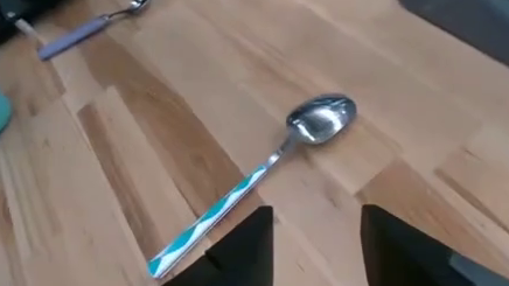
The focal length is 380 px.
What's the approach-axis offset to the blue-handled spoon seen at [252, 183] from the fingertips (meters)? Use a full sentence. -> Along the gripper's pointing direction, the blue-handled spoon seen at [252, 183] lies ahead of the fingertips by 0.137 m.
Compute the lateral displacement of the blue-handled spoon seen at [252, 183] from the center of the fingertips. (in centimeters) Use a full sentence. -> The lateral move that lines the hand up with the blue-handled spoon seen at [252, 183] is 3.2 cm left.
